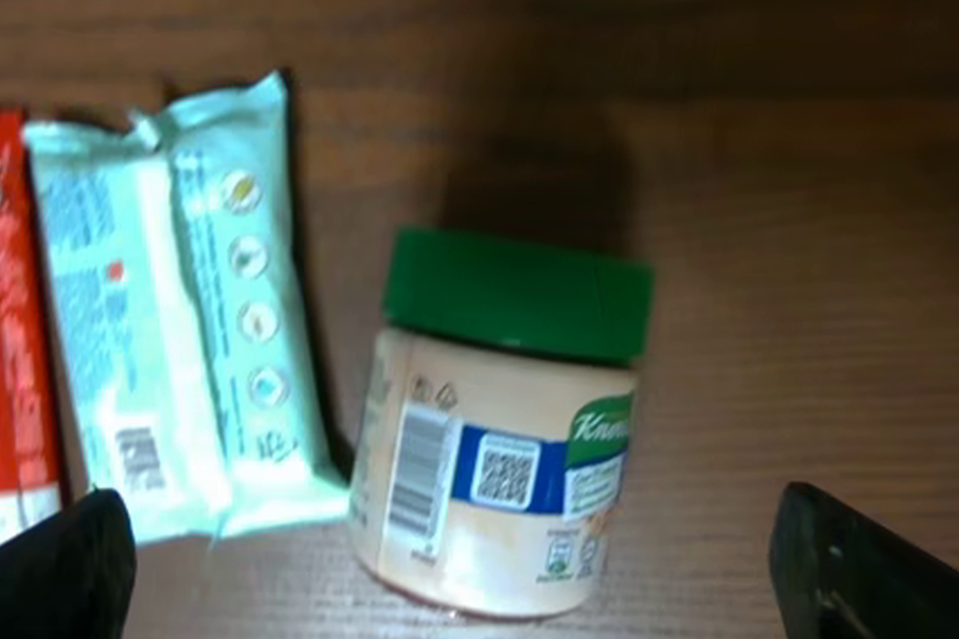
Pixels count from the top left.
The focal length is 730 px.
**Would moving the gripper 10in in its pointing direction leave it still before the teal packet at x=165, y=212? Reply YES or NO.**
NO

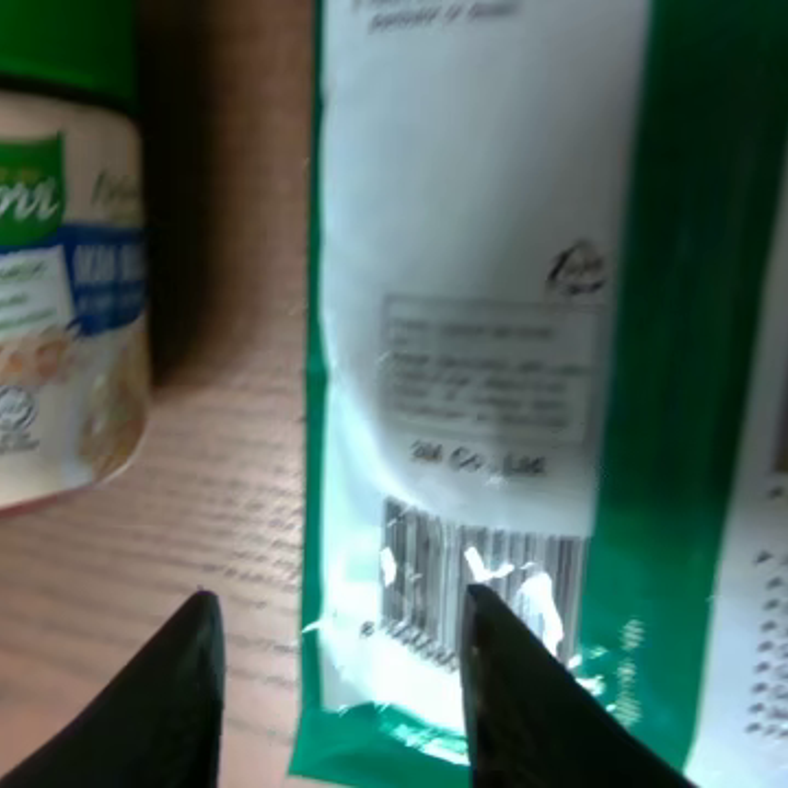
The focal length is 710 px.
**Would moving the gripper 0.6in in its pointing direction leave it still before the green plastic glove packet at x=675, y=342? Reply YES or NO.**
YES

